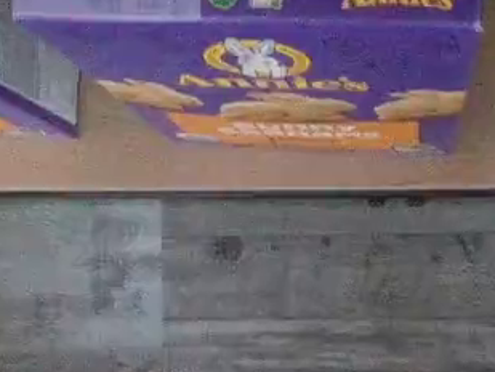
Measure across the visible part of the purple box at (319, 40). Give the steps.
Physical size ≈ 13.2 cm
Edge pixels: (48, 40), (478, 40)
Size in pixels = 478 - 48 = 430 px
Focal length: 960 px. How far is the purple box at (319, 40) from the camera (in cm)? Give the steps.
Distance = focal length · physical size / size in pixels = 960 · 13.2 / 430 = 29.5 cm
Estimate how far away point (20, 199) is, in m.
0.562
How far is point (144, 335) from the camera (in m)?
0.556
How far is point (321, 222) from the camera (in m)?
0.549
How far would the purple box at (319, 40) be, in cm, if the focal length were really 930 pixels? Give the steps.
Distance = focal length · physical size / size in pixels = 930 · 13.2 / 430 = 28.5 cm
